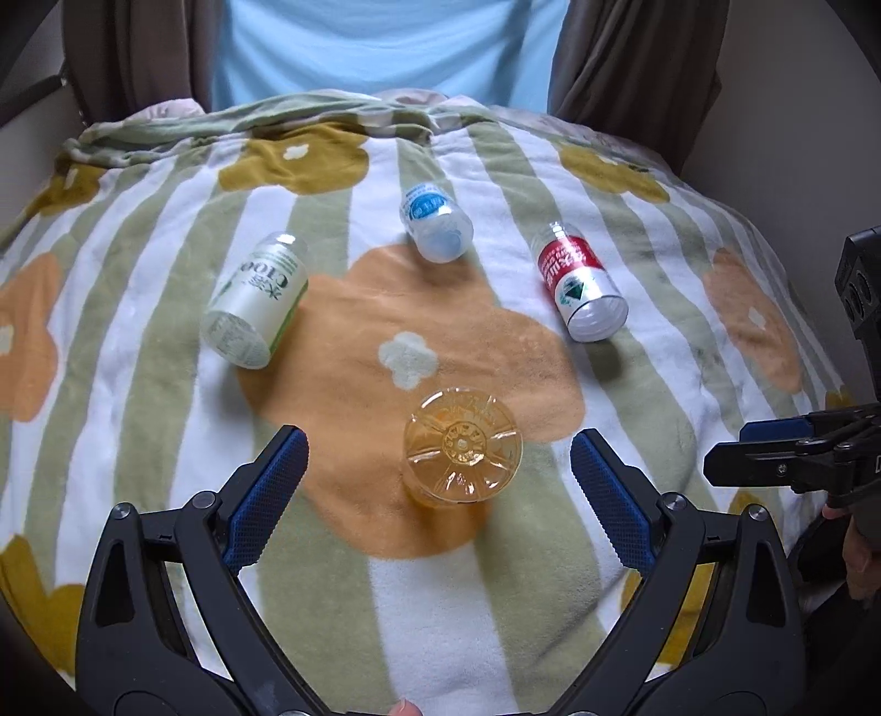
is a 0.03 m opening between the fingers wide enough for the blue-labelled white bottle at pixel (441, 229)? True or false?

False

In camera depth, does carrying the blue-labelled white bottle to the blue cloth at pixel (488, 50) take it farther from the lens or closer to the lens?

farther

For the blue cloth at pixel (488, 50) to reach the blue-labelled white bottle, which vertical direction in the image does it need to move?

down

